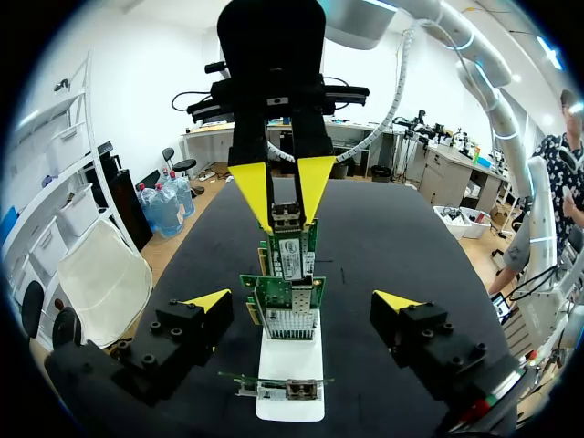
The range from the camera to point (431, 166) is 1.607 meters.
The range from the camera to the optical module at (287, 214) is 0.110 meters.
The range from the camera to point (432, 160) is 1.573 meters.
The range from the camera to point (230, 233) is 0.412 meters.
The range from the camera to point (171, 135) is 1.954 meters.
